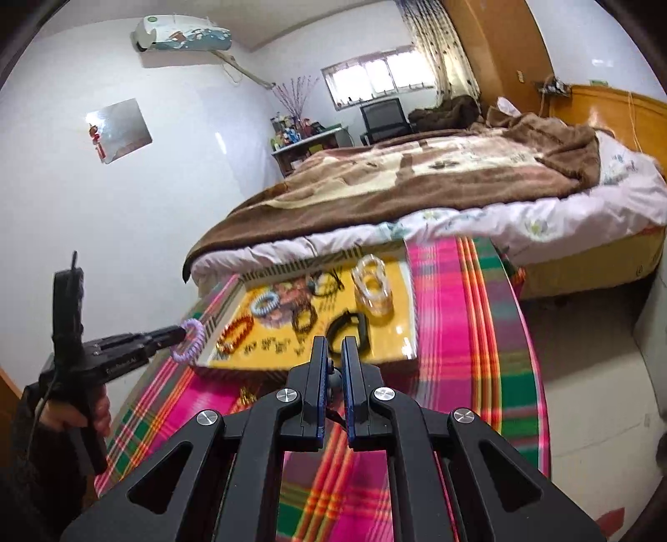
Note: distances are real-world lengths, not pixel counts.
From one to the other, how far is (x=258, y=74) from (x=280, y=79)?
0.864 feet

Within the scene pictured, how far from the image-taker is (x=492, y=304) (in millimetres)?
268

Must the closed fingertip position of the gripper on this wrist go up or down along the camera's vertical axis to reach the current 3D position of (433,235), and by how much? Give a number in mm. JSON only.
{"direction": "up", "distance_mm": 138}

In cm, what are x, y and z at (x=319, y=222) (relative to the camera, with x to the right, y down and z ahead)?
(-3.5, -17.4, 76.6)

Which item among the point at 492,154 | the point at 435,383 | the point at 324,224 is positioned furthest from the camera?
the point at 492,154

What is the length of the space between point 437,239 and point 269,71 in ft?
9.979

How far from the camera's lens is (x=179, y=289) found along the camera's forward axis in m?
1.421

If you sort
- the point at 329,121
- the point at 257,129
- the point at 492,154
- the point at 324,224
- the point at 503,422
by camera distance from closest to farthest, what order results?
the point at 503,422 → the point at 324,224 → the point at 492,154 → the point at 257,129 → the point at 329,121

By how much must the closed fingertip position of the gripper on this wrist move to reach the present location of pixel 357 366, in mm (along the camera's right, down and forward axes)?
(9, -3, -33)

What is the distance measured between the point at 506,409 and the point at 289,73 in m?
3.259

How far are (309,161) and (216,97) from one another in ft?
3.759

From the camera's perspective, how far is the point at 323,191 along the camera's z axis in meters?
1.004

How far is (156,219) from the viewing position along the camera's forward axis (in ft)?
4.209

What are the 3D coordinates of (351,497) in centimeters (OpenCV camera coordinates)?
(1.7, 18.3, 15.8)

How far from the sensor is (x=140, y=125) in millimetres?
1080

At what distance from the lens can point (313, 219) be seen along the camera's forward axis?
80.9 centimetres

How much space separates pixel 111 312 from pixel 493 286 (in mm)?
1543

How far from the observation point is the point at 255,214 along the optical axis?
956mm

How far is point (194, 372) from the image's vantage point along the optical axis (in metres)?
0.355

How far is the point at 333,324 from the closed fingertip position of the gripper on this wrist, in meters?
0.190

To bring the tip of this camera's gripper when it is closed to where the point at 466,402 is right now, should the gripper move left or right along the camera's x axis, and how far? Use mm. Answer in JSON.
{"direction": "right", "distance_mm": 123}

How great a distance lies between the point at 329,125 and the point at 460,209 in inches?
96.47

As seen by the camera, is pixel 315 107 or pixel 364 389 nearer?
pixel 364 389

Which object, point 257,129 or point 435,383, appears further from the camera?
point 257,129

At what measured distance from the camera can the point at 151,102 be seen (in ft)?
3.682

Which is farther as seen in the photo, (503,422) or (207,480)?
(503,422)

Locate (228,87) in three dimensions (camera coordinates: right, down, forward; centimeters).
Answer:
(-99.4, -185.3, 180.4)
